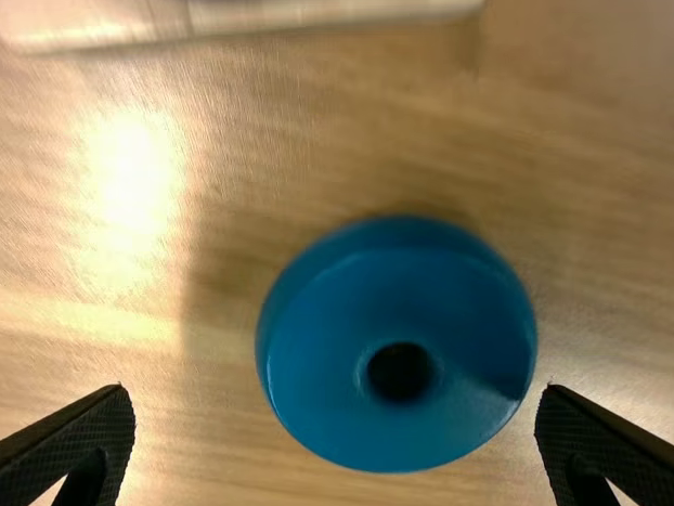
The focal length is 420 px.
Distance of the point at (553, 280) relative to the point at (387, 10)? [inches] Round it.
Straight-line distance, the point at (387, 10) to the point at (553, 280): 3 inches.

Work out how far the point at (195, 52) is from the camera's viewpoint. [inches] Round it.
Along the camera's viewing axis, the point at (195, 52) is 4 inches out.

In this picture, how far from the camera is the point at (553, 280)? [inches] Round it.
The distance from the camera to the point at (553, 280) comes out to 4 inches.

